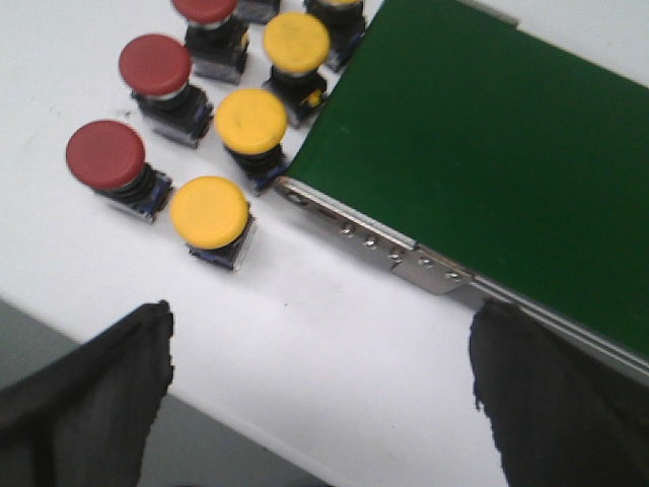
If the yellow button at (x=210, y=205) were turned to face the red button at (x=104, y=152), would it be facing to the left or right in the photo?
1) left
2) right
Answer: 1
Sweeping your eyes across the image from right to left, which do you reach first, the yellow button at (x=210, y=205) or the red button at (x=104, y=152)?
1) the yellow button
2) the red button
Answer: 1
